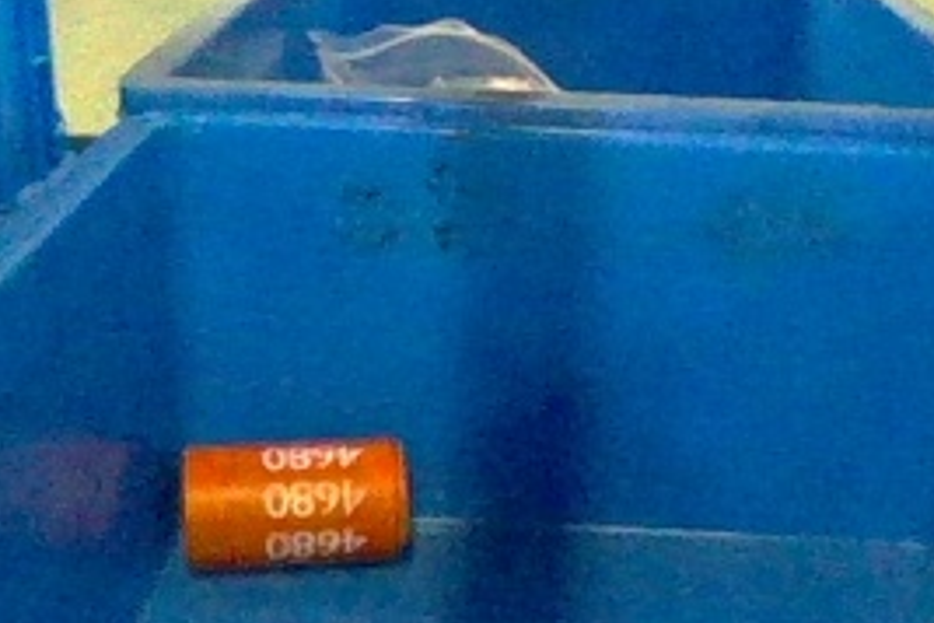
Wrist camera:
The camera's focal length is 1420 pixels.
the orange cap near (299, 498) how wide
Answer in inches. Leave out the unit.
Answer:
1.7
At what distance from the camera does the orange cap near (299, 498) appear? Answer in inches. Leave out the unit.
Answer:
19.5
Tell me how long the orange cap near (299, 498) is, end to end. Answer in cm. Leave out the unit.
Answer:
8.0
